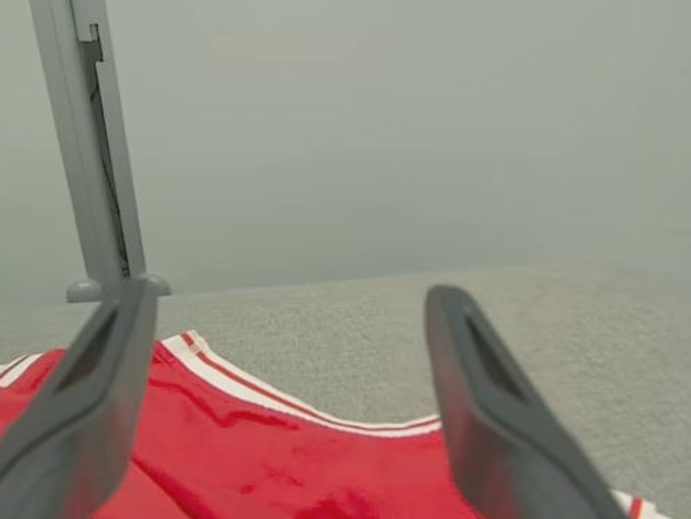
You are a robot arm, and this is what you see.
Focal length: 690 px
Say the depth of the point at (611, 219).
Around 75.4 centimetres.
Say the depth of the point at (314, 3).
Around 62.3 centimetres.
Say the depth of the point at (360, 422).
Around 30.6 centimetres.
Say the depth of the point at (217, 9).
Around 61.5 centimetres.
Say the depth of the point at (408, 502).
Around 24.0 centimetres.
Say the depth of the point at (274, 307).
Around 41.6 centimetres.
